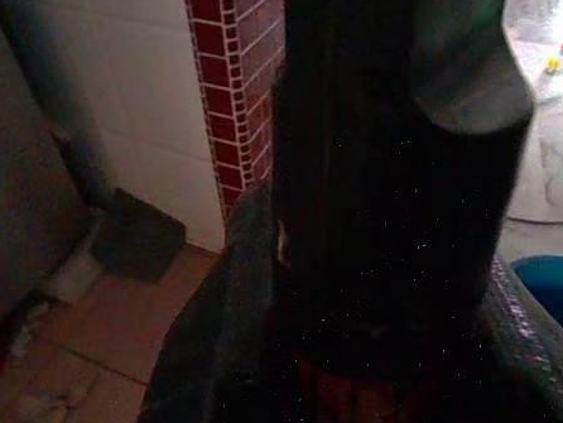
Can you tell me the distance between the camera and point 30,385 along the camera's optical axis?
0.846 metres

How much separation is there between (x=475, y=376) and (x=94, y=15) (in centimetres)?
74.9

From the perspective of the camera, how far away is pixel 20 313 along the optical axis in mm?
907

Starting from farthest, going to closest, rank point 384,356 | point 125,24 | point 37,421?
point 37,421 → point 125,24 → point 384,356

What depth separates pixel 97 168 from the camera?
98.1cm

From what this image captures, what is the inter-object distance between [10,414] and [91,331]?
16.0cm

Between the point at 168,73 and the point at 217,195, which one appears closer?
the point at 168,73

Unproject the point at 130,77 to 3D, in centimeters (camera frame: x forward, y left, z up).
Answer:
(75.7, 21.8, 19.6)

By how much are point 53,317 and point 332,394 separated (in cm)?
95.6

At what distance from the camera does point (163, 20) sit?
2.117 feet

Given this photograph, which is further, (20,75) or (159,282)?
(159,282)

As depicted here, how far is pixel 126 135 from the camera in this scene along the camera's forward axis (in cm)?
86.7

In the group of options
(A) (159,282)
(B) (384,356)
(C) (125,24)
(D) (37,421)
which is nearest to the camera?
(B) (384,356)

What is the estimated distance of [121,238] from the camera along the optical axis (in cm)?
98.1

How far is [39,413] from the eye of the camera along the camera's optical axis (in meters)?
0.807

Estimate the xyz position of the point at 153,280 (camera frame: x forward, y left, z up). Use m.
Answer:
(0.957, 0.229, -0.125)

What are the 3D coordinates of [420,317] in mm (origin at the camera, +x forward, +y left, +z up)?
(58, -16, -12)

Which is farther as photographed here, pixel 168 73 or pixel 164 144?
pixel 164 144

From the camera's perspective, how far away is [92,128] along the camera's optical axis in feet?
2.939

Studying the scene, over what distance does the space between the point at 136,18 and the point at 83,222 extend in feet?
1.356

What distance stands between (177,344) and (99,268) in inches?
38.01

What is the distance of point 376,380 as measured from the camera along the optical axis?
0.063m
